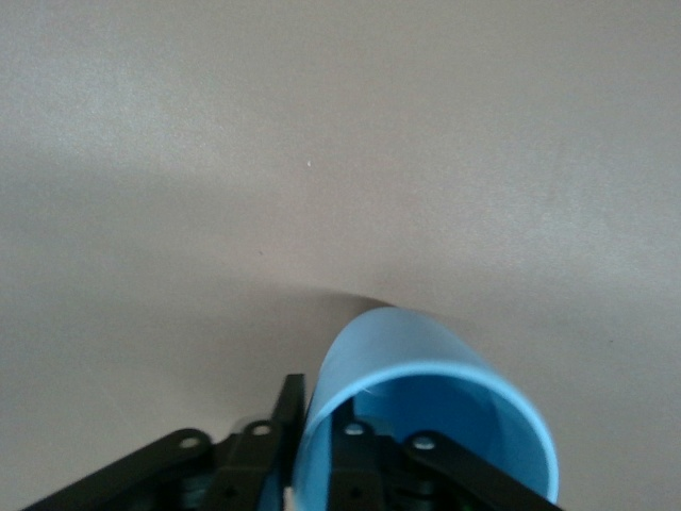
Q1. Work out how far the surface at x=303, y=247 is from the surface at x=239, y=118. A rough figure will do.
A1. Around 69 mm.

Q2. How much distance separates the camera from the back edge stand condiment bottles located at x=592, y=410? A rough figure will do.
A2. No back edge stand condiment bottles visible.

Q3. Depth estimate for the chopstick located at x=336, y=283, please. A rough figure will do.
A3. No chopstick in this image.

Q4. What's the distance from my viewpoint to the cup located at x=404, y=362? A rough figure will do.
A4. Around 126 mm.

